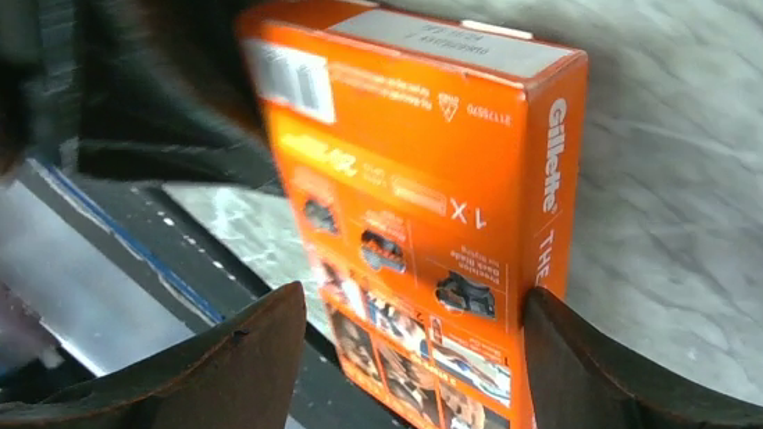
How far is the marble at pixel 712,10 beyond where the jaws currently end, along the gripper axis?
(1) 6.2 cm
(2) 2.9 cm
2
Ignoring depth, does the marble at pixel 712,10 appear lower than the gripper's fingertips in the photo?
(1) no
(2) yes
1
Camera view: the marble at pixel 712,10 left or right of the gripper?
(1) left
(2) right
2
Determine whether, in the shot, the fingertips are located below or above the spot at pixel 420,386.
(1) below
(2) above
2
